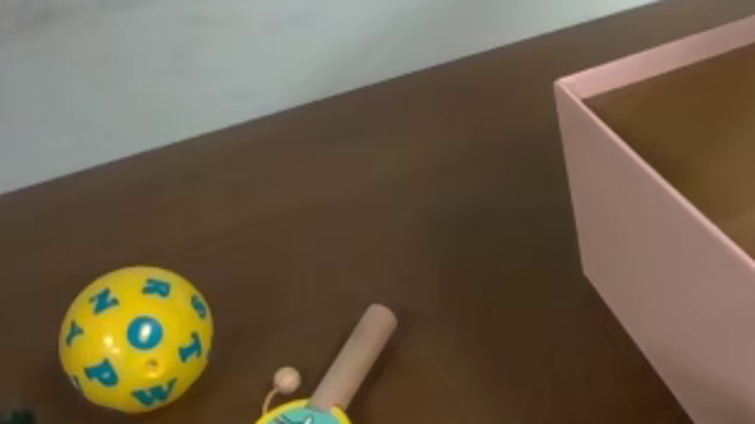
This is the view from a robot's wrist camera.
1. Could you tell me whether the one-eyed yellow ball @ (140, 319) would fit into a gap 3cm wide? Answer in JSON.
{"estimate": false}
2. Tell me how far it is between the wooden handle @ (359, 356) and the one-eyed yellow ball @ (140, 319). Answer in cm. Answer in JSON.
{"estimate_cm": 9.3}
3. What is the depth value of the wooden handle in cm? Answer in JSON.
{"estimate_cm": 34.6}
